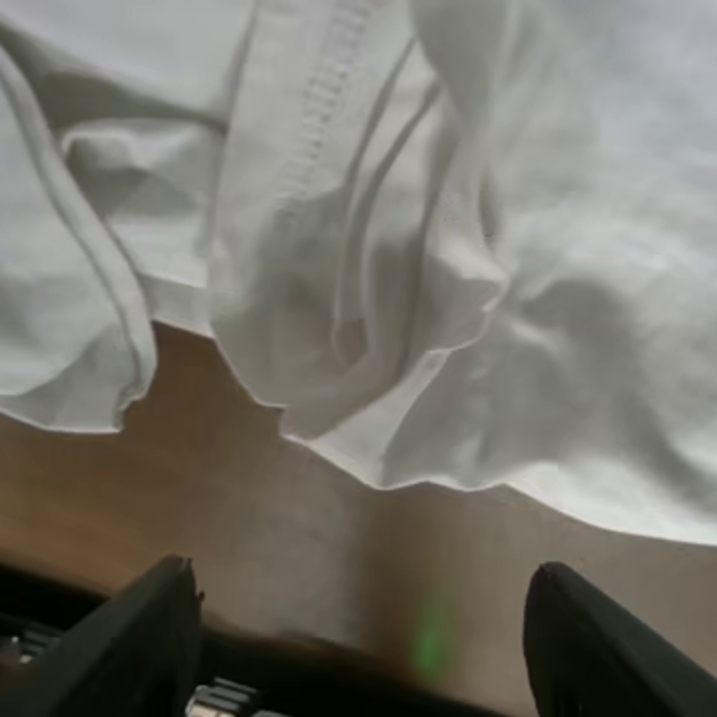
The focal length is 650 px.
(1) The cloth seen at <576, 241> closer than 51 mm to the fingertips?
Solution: no
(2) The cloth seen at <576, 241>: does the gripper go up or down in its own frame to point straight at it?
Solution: up
